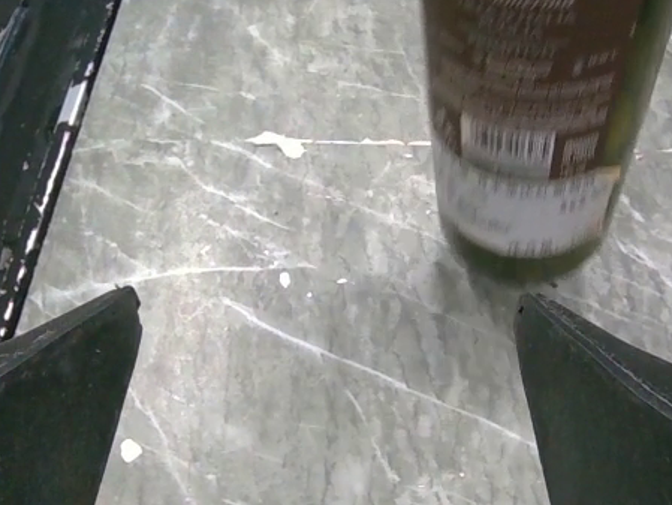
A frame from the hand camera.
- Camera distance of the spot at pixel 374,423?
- Approx. 11.6 in.
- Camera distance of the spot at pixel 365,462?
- Approx. 11.4 in.
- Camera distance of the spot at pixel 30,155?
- Approx. 14.8 in.
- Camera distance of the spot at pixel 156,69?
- Approx. 15.7 in.
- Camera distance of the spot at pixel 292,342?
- Approx. 12.4 in.
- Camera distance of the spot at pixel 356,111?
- Approx. 14.6 in.
